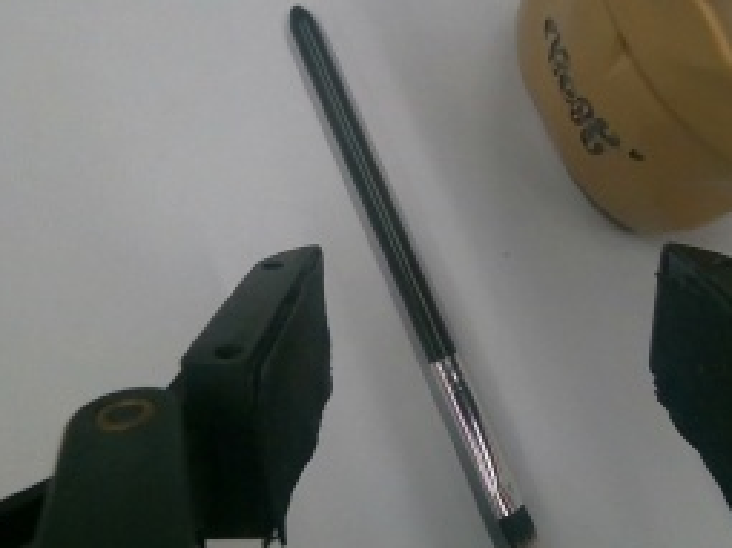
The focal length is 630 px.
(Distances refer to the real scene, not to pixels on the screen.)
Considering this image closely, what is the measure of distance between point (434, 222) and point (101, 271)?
0.282 ft

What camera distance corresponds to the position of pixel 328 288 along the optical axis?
164mm

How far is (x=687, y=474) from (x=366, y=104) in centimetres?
12.9

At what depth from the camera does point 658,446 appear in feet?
0.511

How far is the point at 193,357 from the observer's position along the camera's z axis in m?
0.071

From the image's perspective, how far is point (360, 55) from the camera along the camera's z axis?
0.171 metres

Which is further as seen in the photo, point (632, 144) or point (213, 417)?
point (632, 144)

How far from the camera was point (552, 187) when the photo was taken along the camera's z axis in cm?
16.5

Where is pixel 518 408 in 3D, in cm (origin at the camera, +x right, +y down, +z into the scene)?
(3.9, 3.5, 15.8)

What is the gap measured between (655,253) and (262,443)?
0.130 meters

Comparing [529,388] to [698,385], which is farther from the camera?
[529,388]

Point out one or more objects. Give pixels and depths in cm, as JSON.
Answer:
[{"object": "single slim black brush", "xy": [400, 251], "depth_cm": 16.1}]

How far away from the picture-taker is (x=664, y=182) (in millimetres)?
124

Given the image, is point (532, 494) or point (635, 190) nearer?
point (635, 190)

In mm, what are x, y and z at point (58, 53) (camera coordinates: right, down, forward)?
(-82, -60, 175)

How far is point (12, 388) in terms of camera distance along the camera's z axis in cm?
16.4

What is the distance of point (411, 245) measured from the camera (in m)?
0.164

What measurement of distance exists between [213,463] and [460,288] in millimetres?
102
